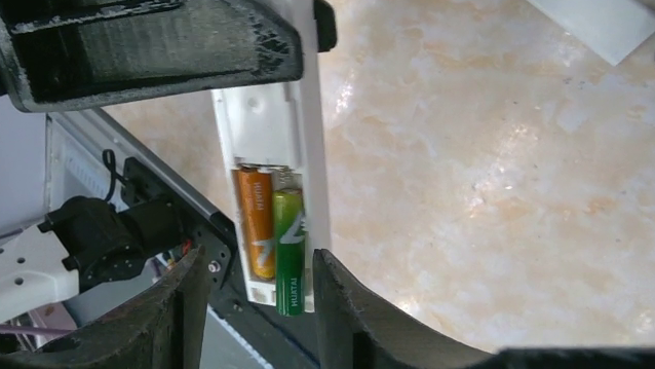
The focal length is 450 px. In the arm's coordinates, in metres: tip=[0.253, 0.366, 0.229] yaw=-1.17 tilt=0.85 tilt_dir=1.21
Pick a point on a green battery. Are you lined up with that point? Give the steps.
Green battery: pixel (289, 247)
Spot straight below the gripper: (271, 248)
Gap right in the image ~ 0.007 m
Gap up in the image ~ 0.003 m
Image right, in the arm's axes = (cos(yaw), sin(yaw)) = (cos(-1.17), sin(-1.17)) = (0.390, -0.921)
Image up, in the arm's axes = (-sin(yaw), cos(yaw)) = (0.921, 0.390)
Move = gap right * image right + gap up * image up = 0.007 * (0.390, -0.921) + 0.003 * (0.921, 0.390) = (0.005, -0.005) m
New position = tip + move = (0.253, 0.366) + (0.005, -0.005) = (0.258, 0.361) m
Length of the move = sqrt(0.005**2 + (-0.005)**2) = 0.007 m
Lined up (within 0.02 m)? 0.007 < 0.02, so yes
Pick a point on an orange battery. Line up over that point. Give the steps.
Orange battery: pixel (256, 221)
Spot straight below the gripper: (271, 248)
Gap right in the image ~ -0.003 m
Gap up in the image ~ 0.010 m
Image right, in the arm's axes = (cos(yaw), sin(yaw)) = (cos(-1.17), sin(-1.17)) = (0.390, -0.921)
Image up, in the arm's axes = (-sin(yaw), cos(yaw)) = (0.921, 0.390)
Move = gap right * image right + gap up * image up = -0.003 * (0.390, -0.921) + 0.010 * (0.921, 0.390) = (0.008, 0.007) m
New position = tip + move = (0.253, 0.366) + (0.008, 0.007) = (0.261, 0.373) m
Length of the move = sqrt(0.008**2 + 0.007**2) = 0.011 m
Lined up before the move (within 0.02 m)? 0.011 < 0.02, so yes
